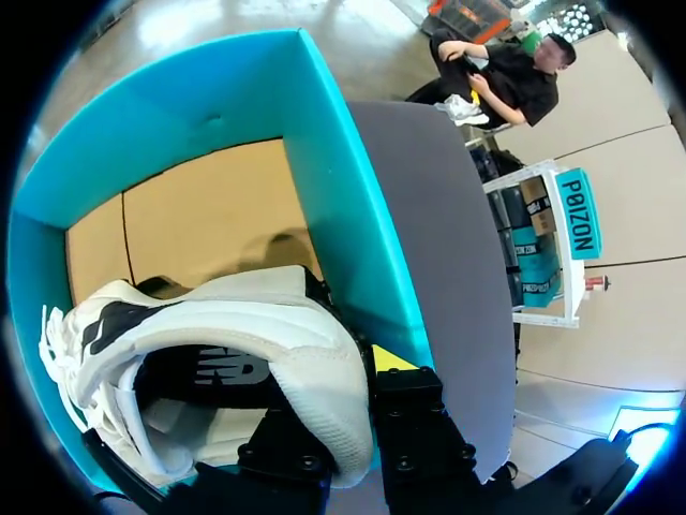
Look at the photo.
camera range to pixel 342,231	14.5 centimeters
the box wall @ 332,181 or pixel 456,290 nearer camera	the box wall @ 332,181
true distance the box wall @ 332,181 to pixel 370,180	3.8 centimeters
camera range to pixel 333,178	13.0 centimeters
